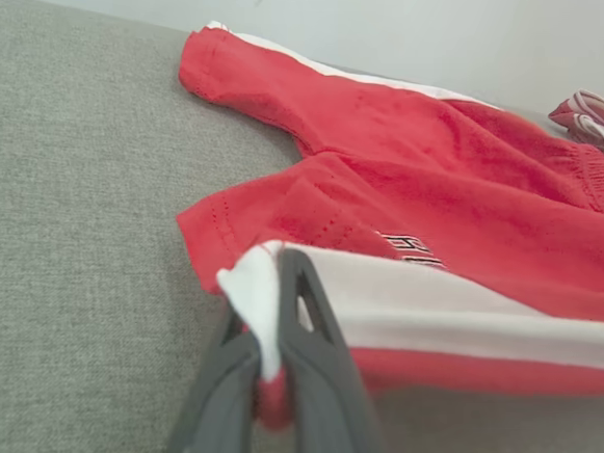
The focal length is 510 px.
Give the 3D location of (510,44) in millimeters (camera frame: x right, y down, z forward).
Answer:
(293, -256, 731)

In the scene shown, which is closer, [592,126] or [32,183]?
[32,183]

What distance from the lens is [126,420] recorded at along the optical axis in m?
0.14

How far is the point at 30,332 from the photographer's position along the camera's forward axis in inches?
5.86

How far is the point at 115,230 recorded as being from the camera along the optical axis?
189 mm

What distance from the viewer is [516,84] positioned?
0.78m

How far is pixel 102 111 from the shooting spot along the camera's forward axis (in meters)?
0.24

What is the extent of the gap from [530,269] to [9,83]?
0.27 meters

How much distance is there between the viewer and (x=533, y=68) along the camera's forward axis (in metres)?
0.77

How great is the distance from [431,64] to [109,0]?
1.390 feet

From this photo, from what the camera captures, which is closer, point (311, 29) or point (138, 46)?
point (138, 46)

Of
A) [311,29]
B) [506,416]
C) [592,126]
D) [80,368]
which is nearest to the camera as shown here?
[80,368]

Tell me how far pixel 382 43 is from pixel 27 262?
58.8cm

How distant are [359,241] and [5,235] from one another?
128mm

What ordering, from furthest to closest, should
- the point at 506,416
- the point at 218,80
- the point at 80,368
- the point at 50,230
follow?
1. the point at 218,80
2. the point at 506,416
3. the point at 50,230
4. the point at 80,368

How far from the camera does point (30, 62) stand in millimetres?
257

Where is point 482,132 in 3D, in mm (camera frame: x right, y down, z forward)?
(122, -63, 348)

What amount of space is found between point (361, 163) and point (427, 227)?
0.157ft

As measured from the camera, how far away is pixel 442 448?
18.1cm

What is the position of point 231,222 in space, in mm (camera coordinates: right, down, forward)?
(-27, -1, 193)

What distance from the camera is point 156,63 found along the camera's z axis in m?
0.31

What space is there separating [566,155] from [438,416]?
260 mm

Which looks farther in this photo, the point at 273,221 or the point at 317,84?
the point at 317,84
